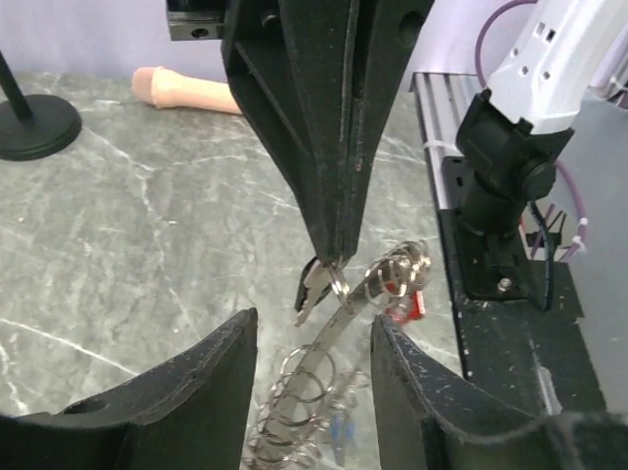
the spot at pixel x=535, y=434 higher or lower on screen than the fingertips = lower
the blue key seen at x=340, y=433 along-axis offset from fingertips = 5 cm
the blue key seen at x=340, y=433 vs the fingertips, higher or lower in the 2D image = lower
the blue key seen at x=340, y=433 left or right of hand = right
